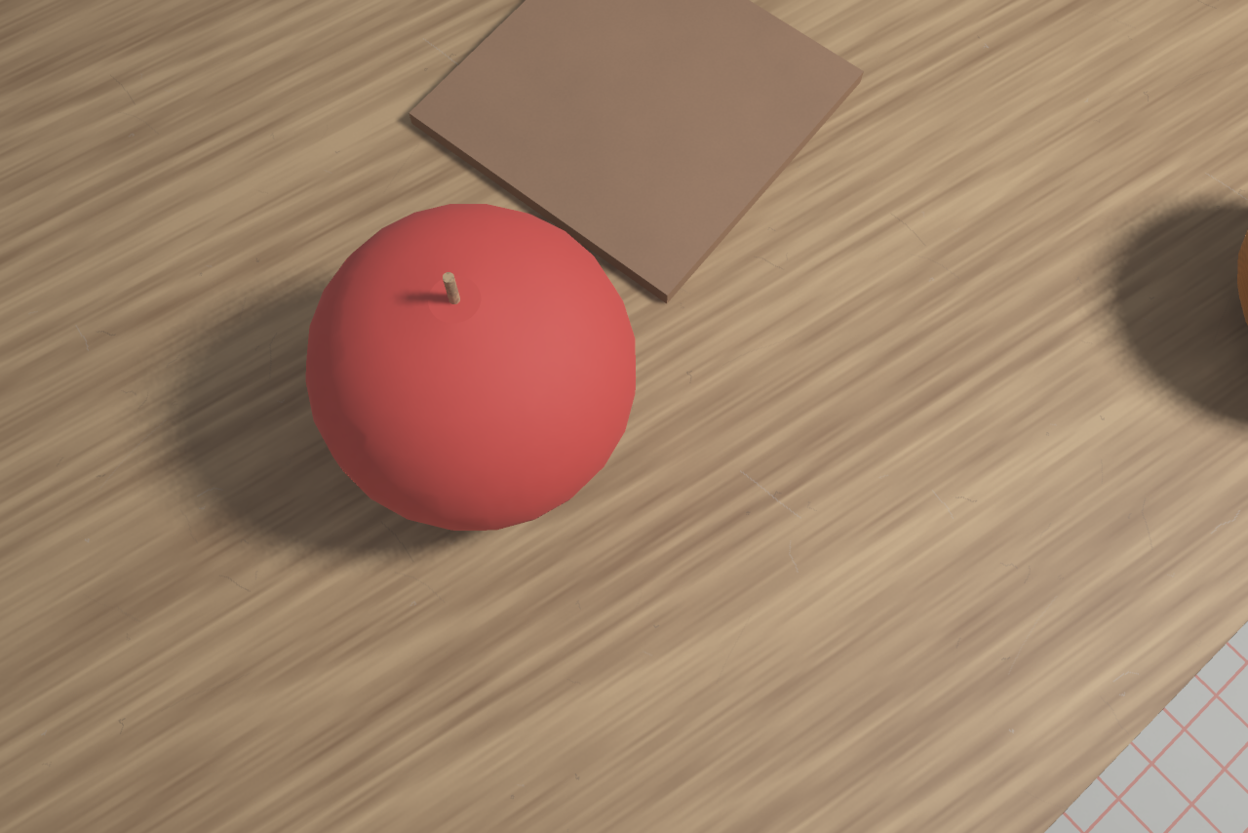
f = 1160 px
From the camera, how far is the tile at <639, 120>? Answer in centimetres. around 35.6 cm
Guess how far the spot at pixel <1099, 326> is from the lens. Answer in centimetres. around 33.7 cm
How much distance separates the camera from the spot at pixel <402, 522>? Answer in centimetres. around 31.4 cm
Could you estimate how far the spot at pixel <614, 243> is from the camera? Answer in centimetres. around 34.0 cm
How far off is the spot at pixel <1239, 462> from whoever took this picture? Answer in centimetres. around 32.2 cm
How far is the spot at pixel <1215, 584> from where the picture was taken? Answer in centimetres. around 30.9 cm
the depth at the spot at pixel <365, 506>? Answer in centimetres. around 31.6 cm
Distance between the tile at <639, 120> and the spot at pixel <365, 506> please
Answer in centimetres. around 14.3 cm
